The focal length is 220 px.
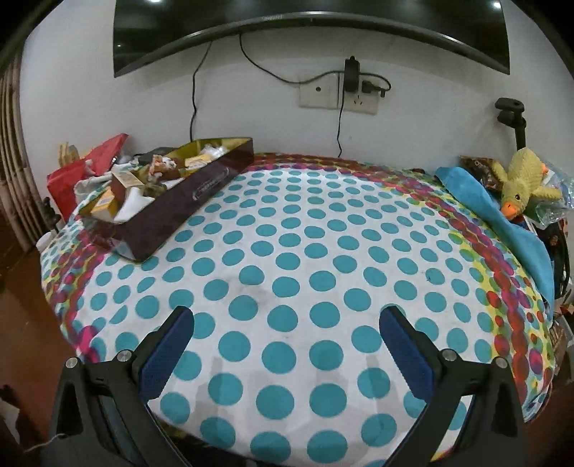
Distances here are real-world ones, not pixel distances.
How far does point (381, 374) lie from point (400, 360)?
0.212ft

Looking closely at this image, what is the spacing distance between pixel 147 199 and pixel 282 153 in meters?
0.36

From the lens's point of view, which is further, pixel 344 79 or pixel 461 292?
pixel 344 79

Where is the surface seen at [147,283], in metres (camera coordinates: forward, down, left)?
(0.193, 0.041, 0.143)

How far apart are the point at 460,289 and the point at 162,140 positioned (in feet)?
2.56

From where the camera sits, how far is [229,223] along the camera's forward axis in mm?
274

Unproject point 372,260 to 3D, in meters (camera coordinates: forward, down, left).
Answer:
(0.217, 0.017, -0.090)

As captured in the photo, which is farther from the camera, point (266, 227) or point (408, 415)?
point (266, 227)

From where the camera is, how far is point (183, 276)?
0.20 metres

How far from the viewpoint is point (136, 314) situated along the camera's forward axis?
6.42 inches

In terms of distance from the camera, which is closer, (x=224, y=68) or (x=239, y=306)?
(x=239, y=306)

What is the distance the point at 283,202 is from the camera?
1.026 feet

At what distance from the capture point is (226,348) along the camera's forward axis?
14.6 cm

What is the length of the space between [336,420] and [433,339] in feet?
0.34

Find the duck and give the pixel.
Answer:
[520,187]

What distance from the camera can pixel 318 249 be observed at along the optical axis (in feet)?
0.76

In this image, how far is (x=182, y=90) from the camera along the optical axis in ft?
1.46

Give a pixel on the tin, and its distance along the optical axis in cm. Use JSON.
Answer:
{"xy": [201, 194], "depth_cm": 30.1}

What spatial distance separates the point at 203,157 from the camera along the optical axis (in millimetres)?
388
